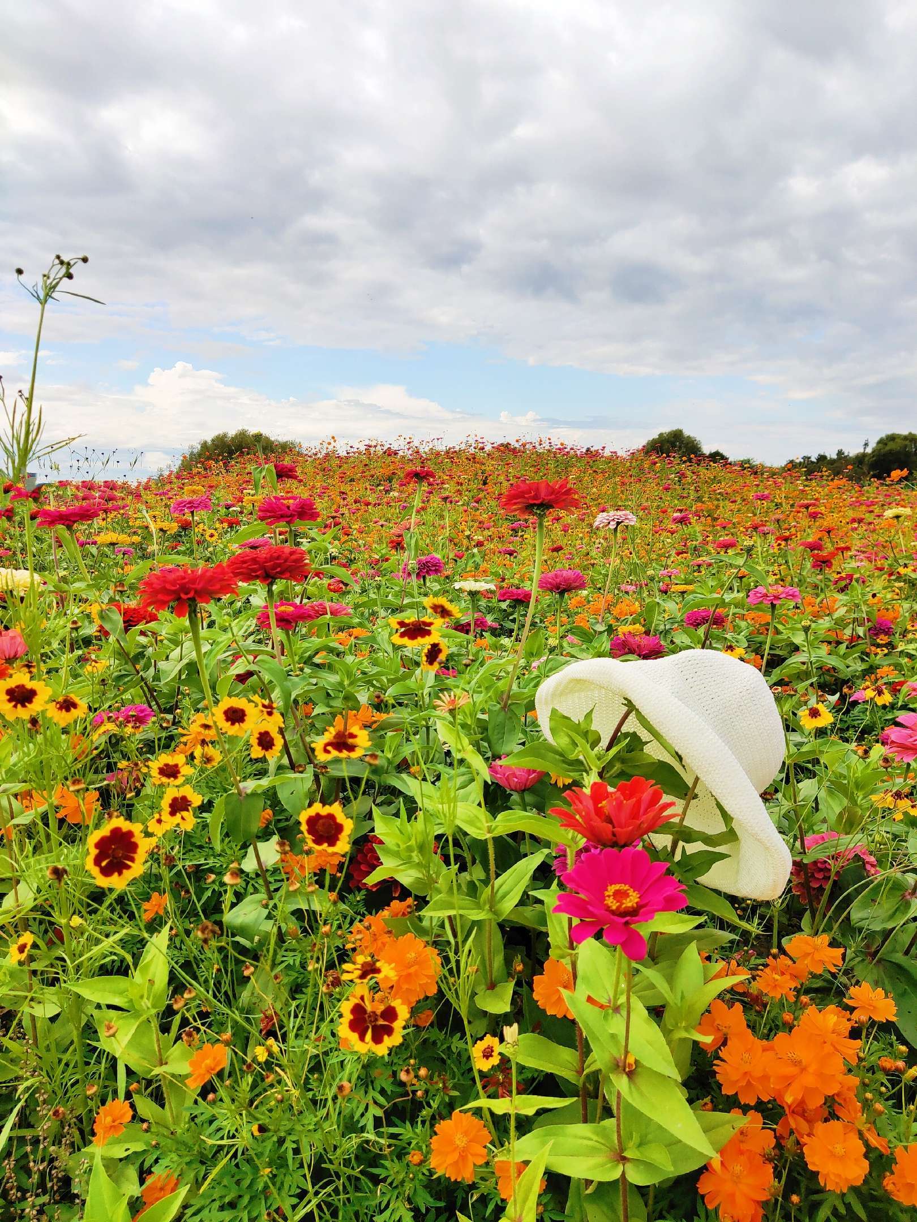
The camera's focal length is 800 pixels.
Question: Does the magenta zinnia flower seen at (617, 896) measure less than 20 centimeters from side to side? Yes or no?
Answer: yes

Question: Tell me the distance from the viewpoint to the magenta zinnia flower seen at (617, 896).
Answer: 58.3 centimeters

